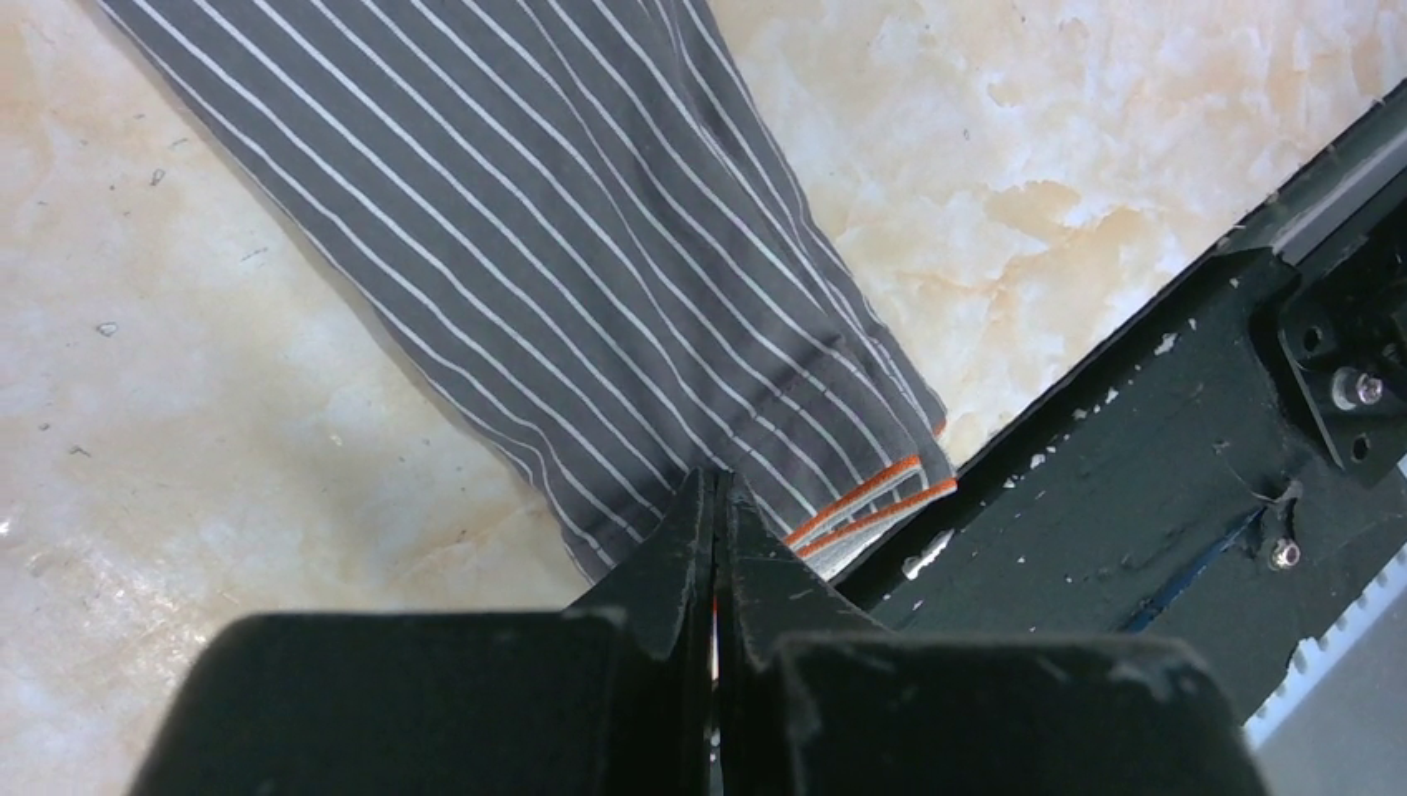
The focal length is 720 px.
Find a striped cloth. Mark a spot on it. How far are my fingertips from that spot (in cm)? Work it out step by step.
Where the fingertips would meet: pixel (715, 491), depth ≈ 14.9 cm
Striped cloth: pixel (510, 150), depth ≈ 14.3 cm
Forward = object depth - fingertip depth = 14.3 - 14.9 = -0.6 cm
Right of the fingertips ≈ -4.1 cm
Down from the fingertips ≈ -6.9 cm
Distance = √(forward² + right² + down²) = √((-0.6)² + (-4.1)² + (-6.9)²) = 8.0 cm
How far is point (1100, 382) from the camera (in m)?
0.200
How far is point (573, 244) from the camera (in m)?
0.148
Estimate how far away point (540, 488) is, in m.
0.152
